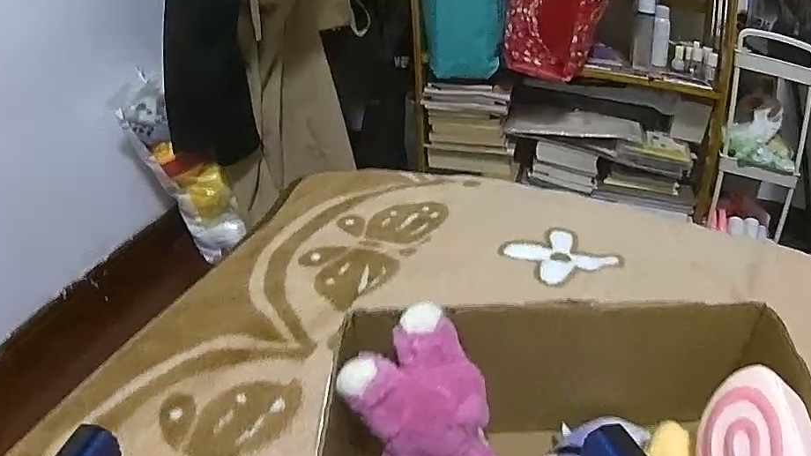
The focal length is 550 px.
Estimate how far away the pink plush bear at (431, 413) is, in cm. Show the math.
Actual size: about 5.4 cm
Endpoints: (374, 435), (486, 393)
Size in pixels = sqrt((486 - 374)^2 + (435 - 393)^2) = 120 px
Distance = focal length * actual size / size in pixels = 550 * 5.4 / 120 = 24.8 cm
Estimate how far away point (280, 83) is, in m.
1.135
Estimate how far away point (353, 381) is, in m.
0.232
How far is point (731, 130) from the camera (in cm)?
90.5
